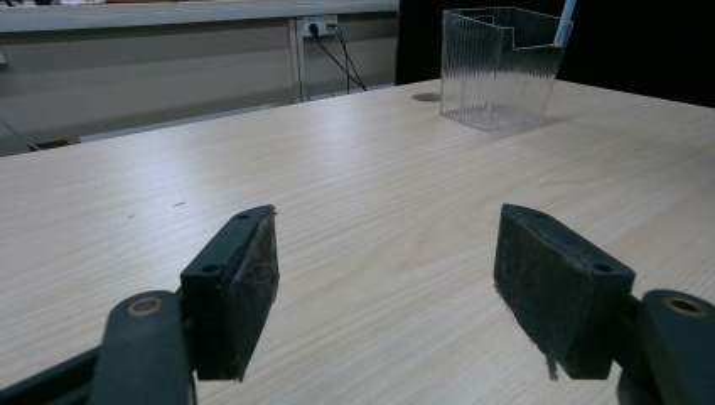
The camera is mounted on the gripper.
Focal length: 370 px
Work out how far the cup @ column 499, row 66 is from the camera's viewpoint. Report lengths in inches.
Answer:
Looks like 14.2 inches.
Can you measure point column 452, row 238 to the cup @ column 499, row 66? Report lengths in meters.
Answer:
Roughly 0.217 meters.
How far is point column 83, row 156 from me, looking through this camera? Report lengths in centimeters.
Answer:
It's about 35.6 centimeters away.
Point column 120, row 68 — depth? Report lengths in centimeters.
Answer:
About 124.7 centimeters from the camera.
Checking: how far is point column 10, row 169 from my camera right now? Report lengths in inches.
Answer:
13.1 inches, roughly.
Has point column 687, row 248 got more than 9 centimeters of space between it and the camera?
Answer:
yes
